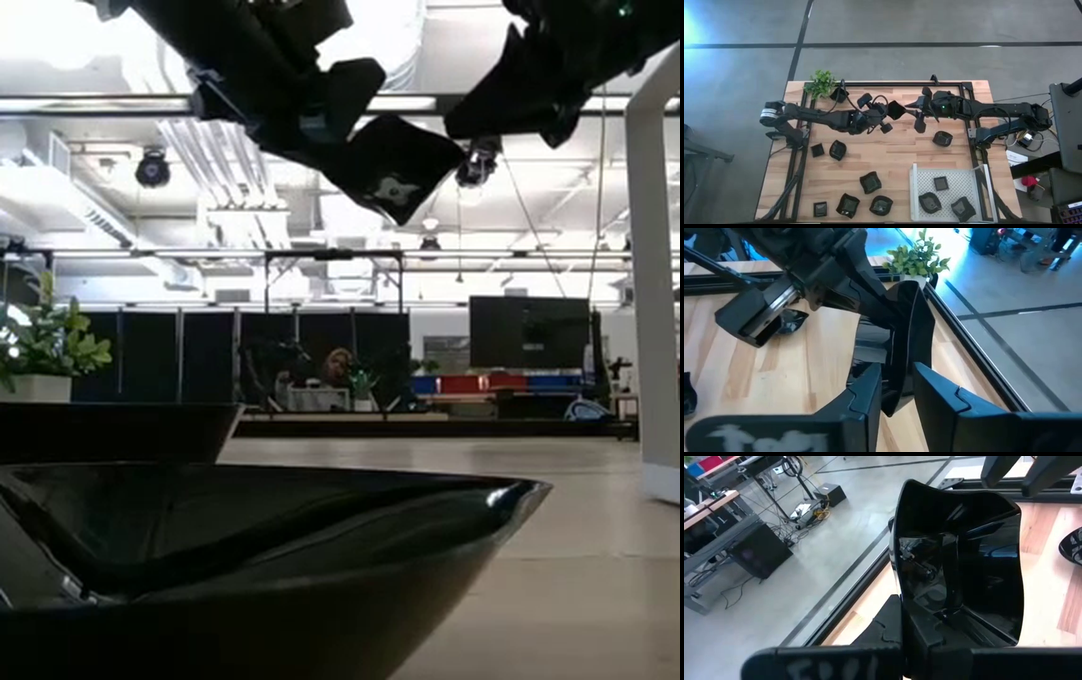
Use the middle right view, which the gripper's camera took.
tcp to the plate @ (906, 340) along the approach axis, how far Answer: 3.9 cm
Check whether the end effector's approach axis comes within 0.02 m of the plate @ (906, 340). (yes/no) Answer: yes
